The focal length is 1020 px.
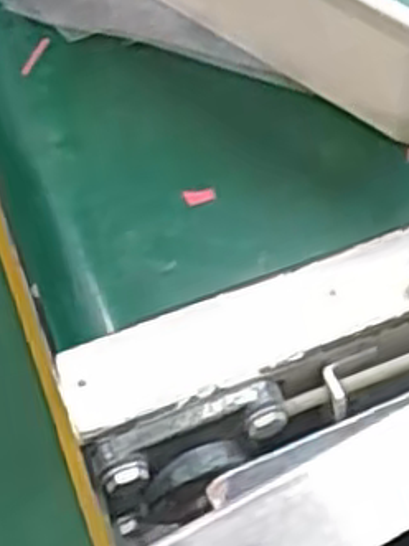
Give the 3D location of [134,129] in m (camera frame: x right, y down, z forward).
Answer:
(-0.039, -0.080, 0.570)

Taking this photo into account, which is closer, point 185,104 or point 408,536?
point 408,536

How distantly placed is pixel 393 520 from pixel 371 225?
22.7cm

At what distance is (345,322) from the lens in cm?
50.9

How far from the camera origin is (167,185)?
1.806 feet

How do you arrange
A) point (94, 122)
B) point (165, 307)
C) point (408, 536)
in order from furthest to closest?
1. point (94, 122)
2. point (165, 307)
3. point (408, 536)

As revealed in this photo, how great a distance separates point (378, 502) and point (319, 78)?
28.3 centimetres

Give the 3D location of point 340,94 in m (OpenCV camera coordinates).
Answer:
(0.074, -0.097, 0.548)

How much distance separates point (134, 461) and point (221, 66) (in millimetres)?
238

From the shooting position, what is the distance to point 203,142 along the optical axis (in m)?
0.566

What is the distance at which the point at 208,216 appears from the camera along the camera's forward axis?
544 mm

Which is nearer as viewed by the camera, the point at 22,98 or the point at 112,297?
the point at 112,297

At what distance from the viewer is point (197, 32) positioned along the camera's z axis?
23.71 inches

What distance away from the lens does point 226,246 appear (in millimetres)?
531

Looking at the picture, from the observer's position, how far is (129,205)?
54.4cm

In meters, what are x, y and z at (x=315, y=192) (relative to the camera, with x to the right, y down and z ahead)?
(0.060, -0.044, 0.550)

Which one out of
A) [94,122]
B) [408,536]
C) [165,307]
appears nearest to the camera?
[408,536]

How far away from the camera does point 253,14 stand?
22.14 inches

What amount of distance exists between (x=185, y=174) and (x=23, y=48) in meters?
0.134

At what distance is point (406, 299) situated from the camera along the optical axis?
51.3 centimetres

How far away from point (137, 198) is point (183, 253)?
0.135 feet

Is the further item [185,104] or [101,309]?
[185,104]

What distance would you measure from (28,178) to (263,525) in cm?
29.3
